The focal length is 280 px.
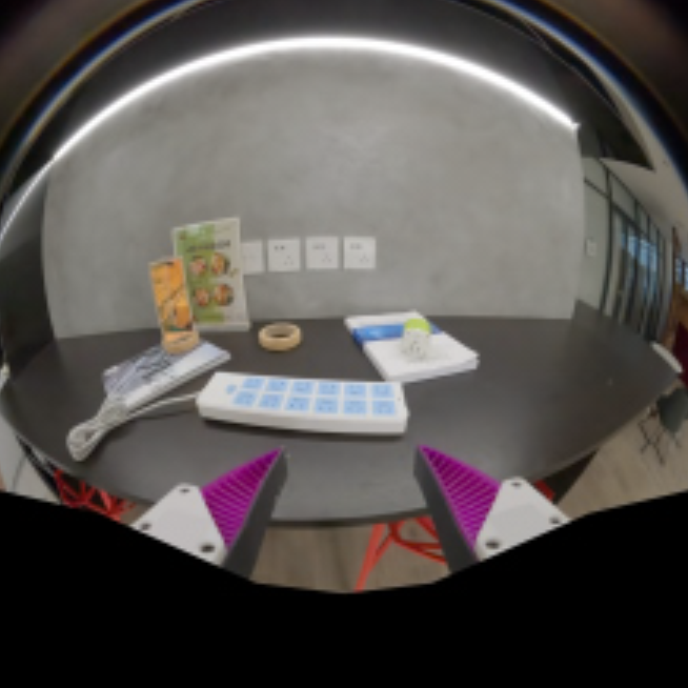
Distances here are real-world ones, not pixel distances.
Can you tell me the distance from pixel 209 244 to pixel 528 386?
82.8 centimetres

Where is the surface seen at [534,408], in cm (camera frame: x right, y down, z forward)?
(34.9, 11.9, 40.5)

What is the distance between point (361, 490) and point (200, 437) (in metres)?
0.25

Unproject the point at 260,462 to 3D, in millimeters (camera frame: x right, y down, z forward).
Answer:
(-44, 62, 131)

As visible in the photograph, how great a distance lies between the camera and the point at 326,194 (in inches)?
25.73

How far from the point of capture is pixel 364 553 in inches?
37.78

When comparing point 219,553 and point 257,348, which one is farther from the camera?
point 257,348

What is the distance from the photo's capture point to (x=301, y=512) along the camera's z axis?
266 mm

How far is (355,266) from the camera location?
0.74 metres

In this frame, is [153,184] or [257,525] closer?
[257,525]

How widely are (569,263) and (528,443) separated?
0.88 meters

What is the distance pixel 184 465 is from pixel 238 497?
295 millimetres

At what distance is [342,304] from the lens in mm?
789

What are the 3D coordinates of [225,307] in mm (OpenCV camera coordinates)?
(-327, -100, 711)

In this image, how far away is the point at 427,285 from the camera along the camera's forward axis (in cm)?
78.2

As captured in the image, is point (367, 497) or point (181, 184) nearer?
point (367, 497)

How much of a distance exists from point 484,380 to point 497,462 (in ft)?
0.72

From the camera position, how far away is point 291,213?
2.192ft

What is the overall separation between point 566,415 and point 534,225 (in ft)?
2.22

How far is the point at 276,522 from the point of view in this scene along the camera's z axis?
0.26 m

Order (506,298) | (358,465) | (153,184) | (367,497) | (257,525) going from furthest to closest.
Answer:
(506,298), (153,184), (358,465), (367,497), (257,525)

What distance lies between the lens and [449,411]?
42.4 cm

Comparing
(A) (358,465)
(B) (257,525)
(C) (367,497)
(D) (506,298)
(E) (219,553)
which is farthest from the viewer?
(D) (506,298)
